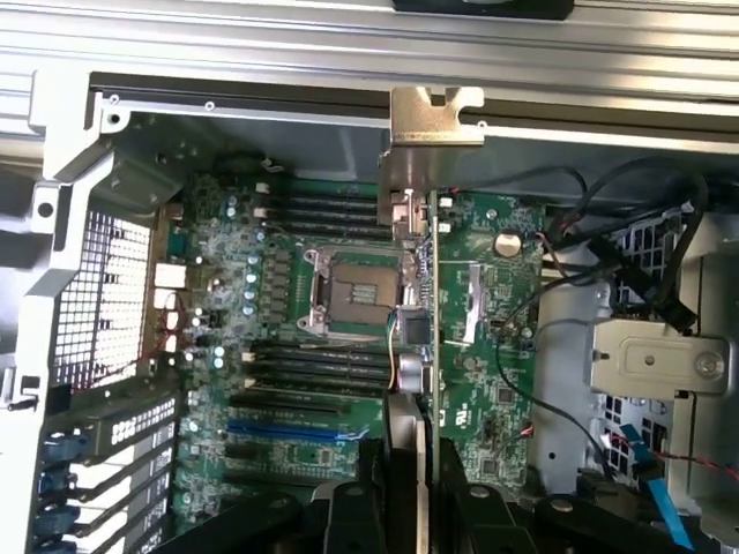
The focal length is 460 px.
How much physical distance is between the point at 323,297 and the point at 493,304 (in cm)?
13.8

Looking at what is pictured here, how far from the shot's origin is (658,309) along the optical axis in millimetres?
289

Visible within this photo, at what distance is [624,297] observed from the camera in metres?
0.353

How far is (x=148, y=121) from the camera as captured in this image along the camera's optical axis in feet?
0.816

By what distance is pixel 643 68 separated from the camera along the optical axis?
1.282ft

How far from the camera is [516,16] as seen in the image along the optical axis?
400mm

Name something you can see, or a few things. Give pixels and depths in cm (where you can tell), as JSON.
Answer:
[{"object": "square silver processor socket", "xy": [346, 290], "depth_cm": 37.2}, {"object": "green motherboard", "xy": [484, 290]}]

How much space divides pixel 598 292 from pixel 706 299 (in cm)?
9.5

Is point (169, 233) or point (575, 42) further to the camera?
point (575, 42)

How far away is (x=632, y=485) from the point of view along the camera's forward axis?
31.7cm

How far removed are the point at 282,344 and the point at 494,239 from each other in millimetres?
193

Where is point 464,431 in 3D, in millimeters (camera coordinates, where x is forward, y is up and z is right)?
(365, -120, 77)

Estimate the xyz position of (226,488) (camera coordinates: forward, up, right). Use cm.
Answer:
(37.1, -17.0, -11.6)

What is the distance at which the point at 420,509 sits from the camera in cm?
11.4

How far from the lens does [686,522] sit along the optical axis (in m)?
0.274

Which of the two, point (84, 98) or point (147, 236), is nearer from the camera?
point (84, 98)

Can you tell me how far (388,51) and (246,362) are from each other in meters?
0.298
